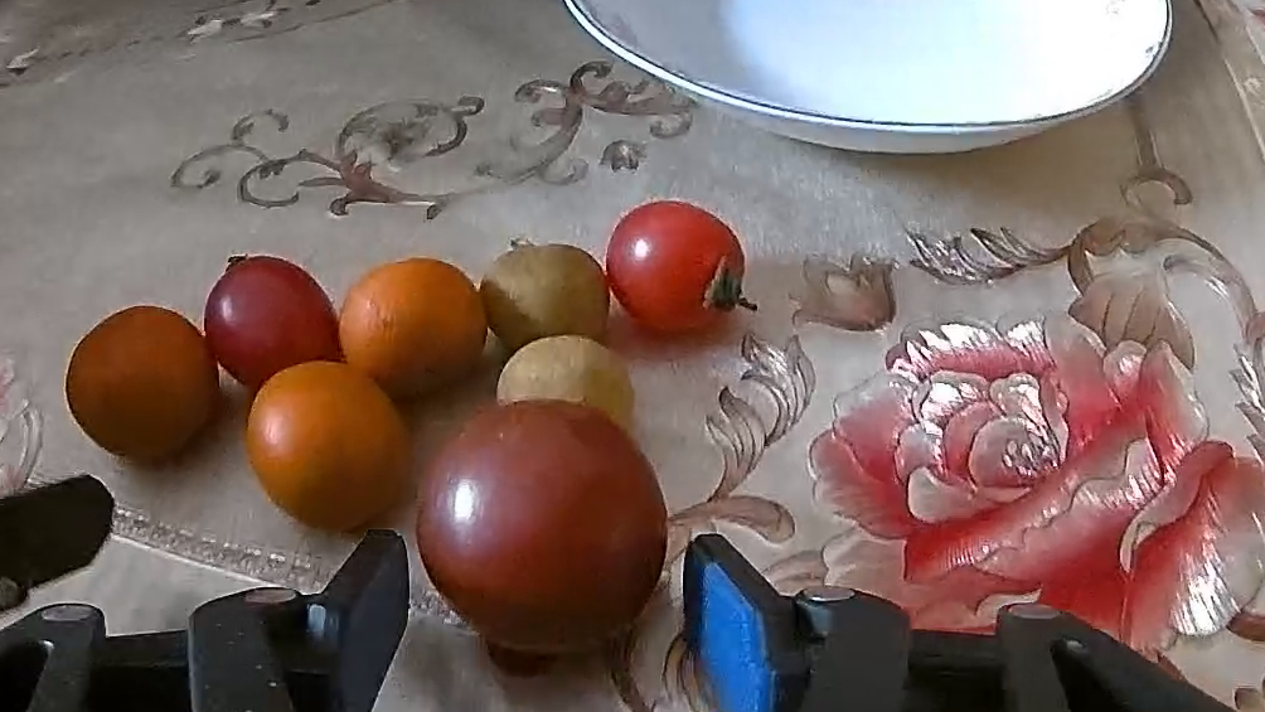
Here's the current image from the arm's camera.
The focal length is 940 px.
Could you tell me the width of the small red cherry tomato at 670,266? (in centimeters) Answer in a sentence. The small red cherry tomato at 670,266 measures 3.0 cm across.
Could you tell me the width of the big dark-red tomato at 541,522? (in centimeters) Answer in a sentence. The big dark-red tomato at 541,522 measures 4.1 cm across.
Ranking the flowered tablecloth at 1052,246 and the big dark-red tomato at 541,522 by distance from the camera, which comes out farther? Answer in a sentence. Measured from the camera, the farther of the flowered tablecloth at 1052,246 and the big dark-red tomato at 541,522 is the flowered tablecloth.
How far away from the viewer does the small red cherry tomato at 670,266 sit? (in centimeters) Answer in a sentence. The depth of the small red cherry tomato at 670,266 is 19.2 cm.
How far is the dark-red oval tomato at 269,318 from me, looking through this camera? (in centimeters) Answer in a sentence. The dark-red oval tomato at 269,318 sits 19.4 cm from the camera.
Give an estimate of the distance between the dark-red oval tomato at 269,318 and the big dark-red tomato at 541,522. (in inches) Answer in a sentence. The dark-red oval tomato at 269,318 and the big dark-red tomato at 541,522 sit about 3.4 in from each other.
